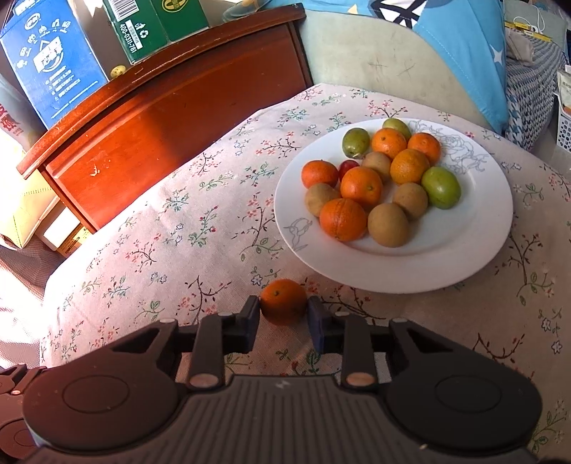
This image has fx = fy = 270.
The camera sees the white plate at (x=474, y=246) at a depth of 5.6 inches.
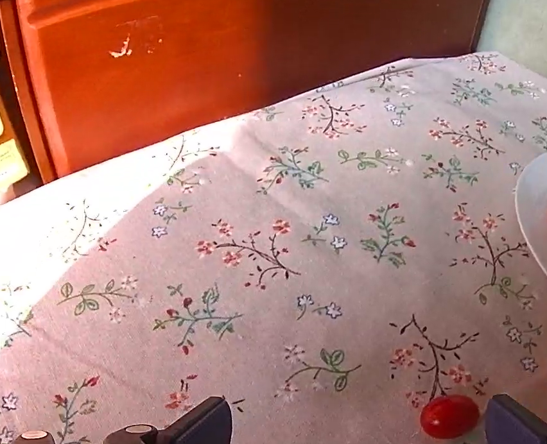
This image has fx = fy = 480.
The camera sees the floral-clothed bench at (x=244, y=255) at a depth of 10.3 inches.
